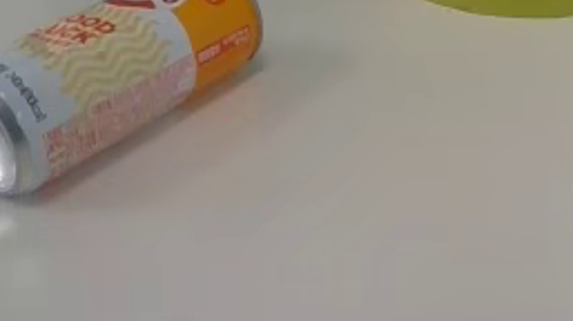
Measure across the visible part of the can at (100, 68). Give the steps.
Actual span ≈ 5.2 cm
Opposite edges: (74, 15), (133, 132)
Span in pixels = √((133 - 74)² + (132 - 15)²) = 131 px
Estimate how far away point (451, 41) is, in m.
0.46
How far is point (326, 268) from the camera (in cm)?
30.9
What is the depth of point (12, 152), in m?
0.31
